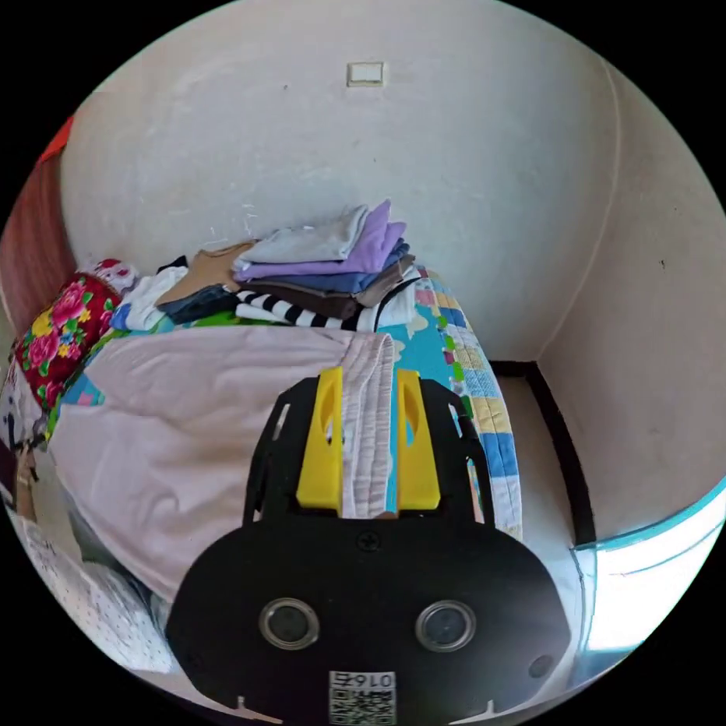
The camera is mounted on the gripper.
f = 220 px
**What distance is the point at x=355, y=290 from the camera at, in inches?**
13.8in

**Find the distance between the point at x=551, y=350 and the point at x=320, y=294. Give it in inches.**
45.7in

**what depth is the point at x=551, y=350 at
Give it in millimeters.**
874mm

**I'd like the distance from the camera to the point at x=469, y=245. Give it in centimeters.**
62.3cm

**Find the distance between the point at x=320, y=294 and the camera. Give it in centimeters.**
38.0cm

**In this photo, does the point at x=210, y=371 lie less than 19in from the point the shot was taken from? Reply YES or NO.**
YES

